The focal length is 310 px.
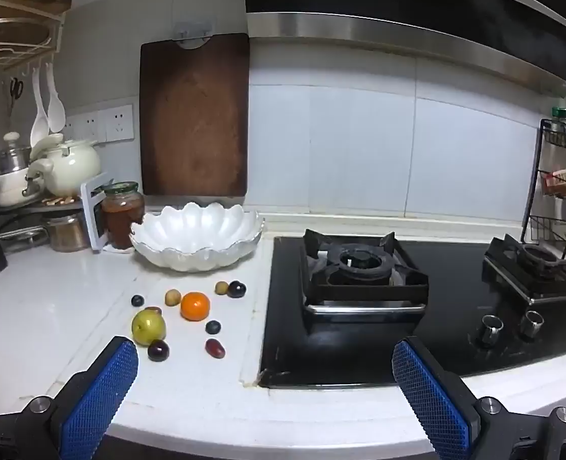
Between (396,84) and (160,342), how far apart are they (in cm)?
72.0

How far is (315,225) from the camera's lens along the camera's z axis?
776 mm

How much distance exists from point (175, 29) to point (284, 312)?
685 mm

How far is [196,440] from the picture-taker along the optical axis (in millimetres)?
251

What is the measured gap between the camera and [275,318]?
0.447 metres

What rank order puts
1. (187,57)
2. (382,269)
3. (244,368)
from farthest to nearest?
(187,57)
(382,269)
(244,368)

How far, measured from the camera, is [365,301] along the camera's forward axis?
1.524ft

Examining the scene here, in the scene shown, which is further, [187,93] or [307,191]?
[307,191]

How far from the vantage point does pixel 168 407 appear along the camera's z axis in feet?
0.936

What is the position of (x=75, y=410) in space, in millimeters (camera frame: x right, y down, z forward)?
(-53, 46, 57)

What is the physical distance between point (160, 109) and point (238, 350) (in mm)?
574

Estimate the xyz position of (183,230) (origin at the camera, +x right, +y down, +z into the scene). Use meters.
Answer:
(-0.235, 0.001, 0.717)

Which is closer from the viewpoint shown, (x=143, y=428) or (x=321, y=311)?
(x=143, y=428)

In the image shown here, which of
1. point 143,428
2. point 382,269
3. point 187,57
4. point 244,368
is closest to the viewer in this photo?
point 143,428

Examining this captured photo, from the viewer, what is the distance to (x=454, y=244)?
72.7 centimetres

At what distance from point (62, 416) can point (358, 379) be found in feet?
1.117

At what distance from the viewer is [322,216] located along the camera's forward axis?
2.526 ft

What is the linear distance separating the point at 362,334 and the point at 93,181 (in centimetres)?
62.2

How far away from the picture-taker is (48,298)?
451 millimetres

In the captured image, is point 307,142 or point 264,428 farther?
point 307,142

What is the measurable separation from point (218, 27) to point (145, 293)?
1.996 ft

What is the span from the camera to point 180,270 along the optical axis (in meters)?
0.540

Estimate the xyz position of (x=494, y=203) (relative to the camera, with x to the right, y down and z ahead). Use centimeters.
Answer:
(61.7, -8.4, 75.5)
